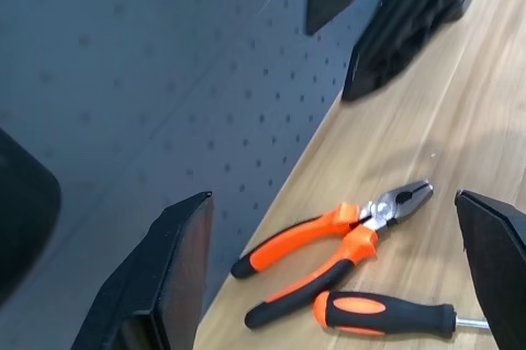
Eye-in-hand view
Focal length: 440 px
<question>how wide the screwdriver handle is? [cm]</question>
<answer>2.2 cm</answer>
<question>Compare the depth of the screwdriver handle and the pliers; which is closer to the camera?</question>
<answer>the screwdriver handle</answer>
